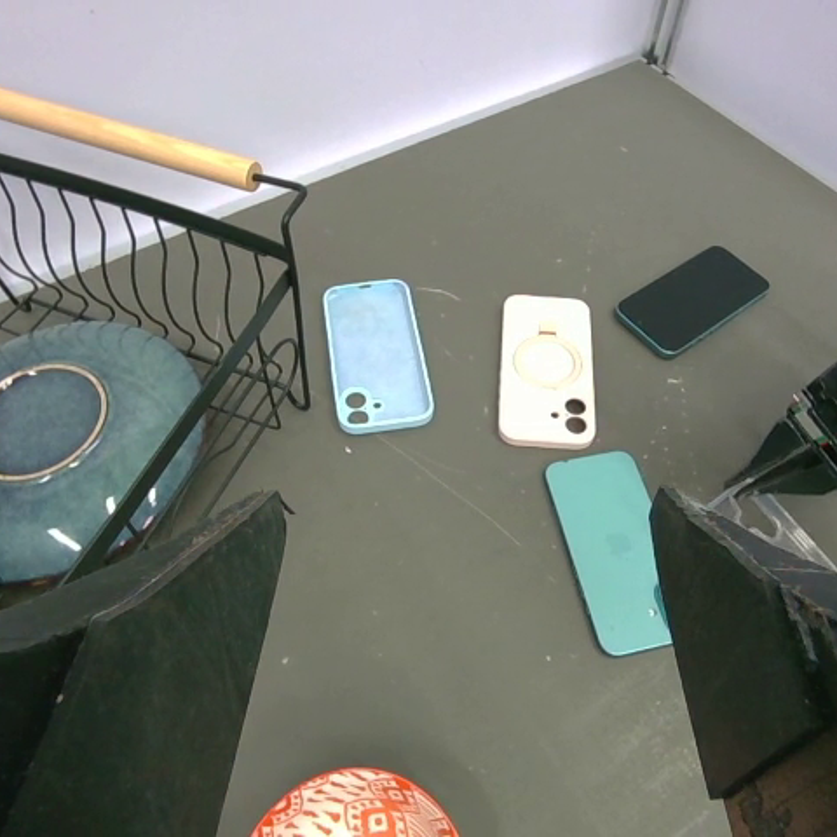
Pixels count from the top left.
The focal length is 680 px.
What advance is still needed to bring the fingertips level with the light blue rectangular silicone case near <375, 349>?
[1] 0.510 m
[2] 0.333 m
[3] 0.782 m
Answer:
2
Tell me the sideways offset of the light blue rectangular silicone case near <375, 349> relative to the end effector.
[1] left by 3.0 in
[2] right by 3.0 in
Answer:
1
